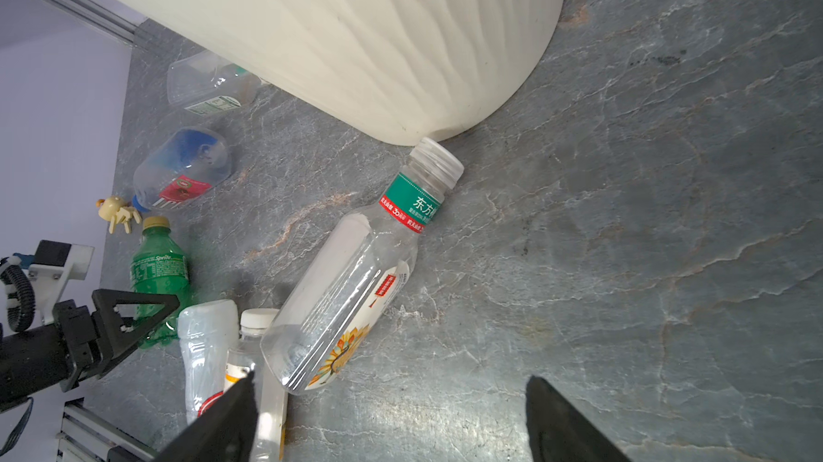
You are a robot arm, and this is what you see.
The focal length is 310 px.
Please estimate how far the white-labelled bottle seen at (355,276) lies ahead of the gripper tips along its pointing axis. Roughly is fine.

5 in

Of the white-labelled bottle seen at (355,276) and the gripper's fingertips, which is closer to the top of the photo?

the white-labelled bottle seen at (355,276)

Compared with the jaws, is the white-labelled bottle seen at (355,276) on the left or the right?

left

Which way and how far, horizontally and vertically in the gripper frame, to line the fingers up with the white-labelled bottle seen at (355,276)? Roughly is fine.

left: 1 in, down: 2 in

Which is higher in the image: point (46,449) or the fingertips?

the fingertips

